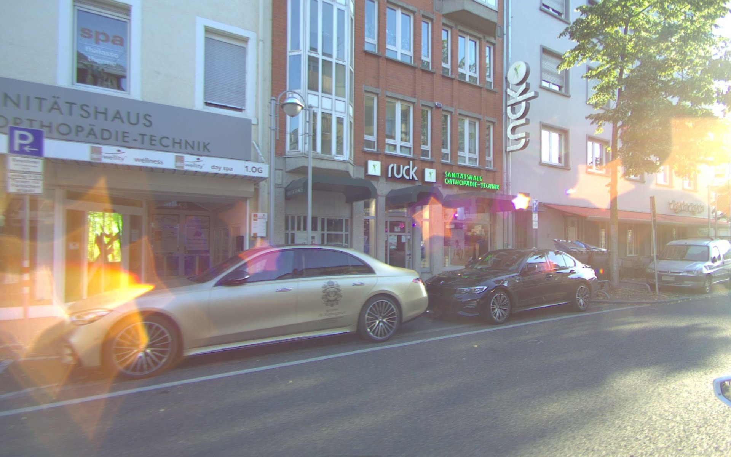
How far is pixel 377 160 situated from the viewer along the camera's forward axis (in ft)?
36.1

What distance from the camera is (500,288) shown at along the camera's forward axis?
7198mm

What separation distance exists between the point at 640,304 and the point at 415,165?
698 cm

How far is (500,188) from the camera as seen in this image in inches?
554

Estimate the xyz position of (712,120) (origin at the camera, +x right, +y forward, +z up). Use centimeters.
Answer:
(826, 900, 256)

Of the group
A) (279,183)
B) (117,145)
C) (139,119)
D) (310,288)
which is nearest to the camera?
(310,288)

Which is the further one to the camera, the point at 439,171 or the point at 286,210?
the point at 439,171

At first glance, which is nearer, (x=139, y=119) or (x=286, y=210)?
(x=139, y=119)

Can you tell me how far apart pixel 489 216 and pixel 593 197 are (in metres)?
7.14

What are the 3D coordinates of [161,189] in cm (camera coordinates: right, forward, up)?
(-455, 825, 89)

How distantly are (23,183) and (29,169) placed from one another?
0.23m

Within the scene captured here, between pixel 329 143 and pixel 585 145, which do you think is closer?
pixel 329 143

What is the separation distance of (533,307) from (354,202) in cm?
534

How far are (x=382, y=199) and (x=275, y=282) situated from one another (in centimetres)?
668

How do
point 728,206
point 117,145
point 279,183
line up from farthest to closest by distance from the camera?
point 728,206 → point 279,183 → point 117,145

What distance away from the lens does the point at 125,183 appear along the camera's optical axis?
302 inches

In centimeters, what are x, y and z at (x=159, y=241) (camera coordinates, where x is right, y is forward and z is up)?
(-728, 1307, -35)

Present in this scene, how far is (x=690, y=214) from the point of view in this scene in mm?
22286

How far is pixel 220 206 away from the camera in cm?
1214

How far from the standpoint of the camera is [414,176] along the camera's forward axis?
38.6 ft

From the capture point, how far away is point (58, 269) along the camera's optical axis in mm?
7398

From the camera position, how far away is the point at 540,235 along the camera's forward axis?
50.6 feet

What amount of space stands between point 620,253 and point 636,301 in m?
10.5
